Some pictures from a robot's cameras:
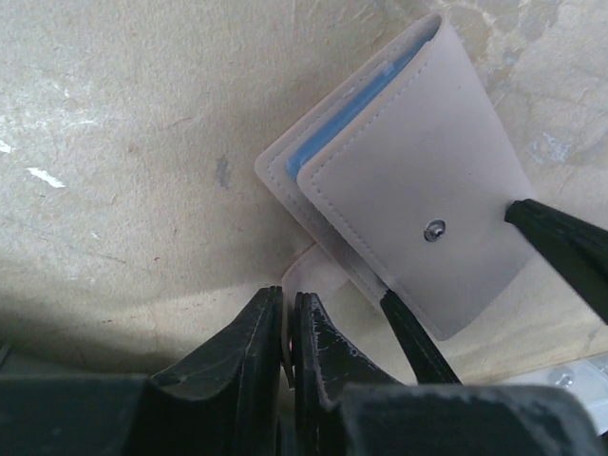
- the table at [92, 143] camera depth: 0.125 metres
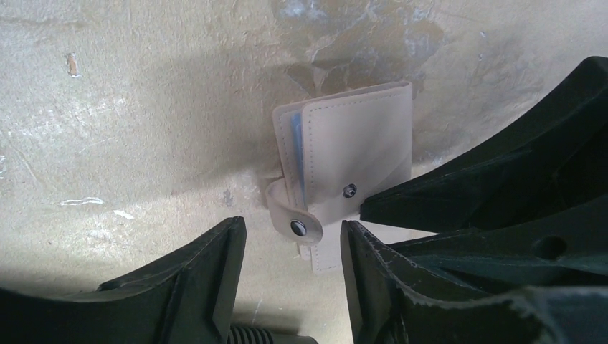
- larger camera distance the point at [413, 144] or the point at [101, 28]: the point at [413, 144]
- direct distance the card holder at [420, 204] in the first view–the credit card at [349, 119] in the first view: 0.039 metres
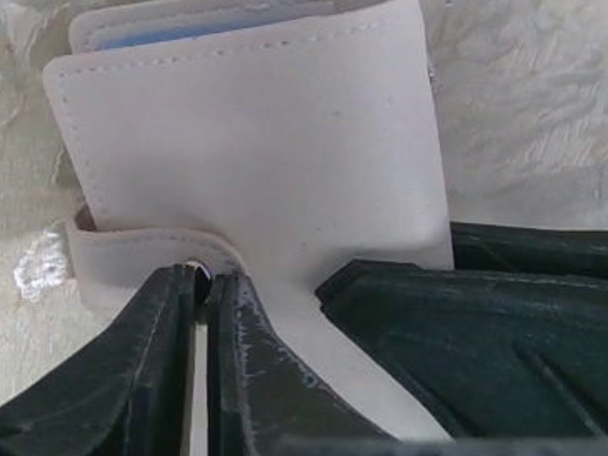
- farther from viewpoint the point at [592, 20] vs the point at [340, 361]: the point at [592, 20]
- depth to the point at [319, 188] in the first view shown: 0.125 metres
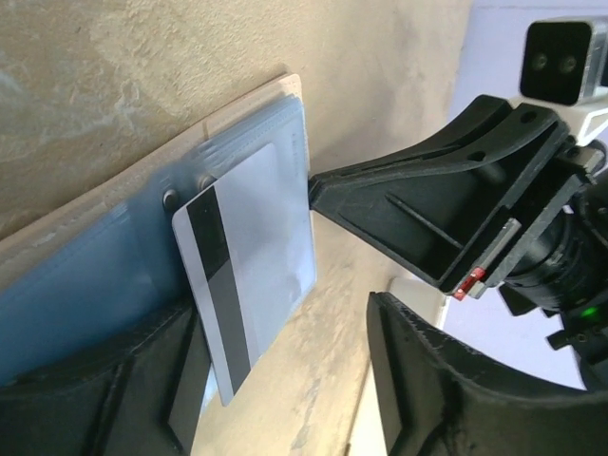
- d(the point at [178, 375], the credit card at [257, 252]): 0.056 metres
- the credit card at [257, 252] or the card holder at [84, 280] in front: the card holder
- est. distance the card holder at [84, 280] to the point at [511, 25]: 0.653 metres
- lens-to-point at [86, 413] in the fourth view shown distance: 0.067 metres
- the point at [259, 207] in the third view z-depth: 0.146 metres
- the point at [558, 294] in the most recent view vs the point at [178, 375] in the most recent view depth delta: 0.139 metres
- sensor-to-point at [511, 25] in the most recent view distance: 0.568 metres
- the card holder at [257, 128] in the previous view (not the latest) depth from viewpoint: 0.138 metres
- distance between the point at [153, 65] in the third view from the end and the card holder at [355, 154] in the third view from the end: 0.105 metres
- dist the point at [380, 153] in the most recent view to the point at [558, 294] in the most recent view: 0.155 metres
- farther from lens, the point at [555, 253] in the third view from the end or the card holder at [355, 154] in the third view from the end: the card holder at [355, 154] in the third view from the end
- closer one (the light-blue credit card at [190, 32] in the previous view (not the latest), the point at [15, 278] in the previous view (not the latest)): the light-blue credit card at [190, 32] in the previous view (not the latest)
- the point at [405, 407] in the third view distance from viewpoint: 0.165 metres
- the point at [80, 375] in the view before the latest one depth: 0.087 metres
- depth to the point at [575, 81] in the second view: 0.125 metres
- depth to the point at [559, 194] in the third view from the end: 0.140 metres
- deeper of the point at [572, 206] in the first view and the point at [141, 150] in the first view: the point at [572, 206] in the first view
